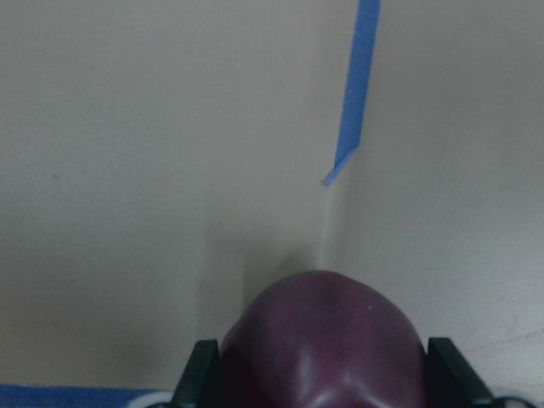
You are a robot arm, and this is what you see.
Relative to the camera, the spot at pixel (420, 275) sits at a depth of 20.5cm.
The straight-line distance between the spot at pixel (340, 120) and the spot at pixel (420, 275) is 8.1cm.
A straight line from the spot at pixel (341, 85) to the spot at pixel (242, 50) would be 4.4cm long.
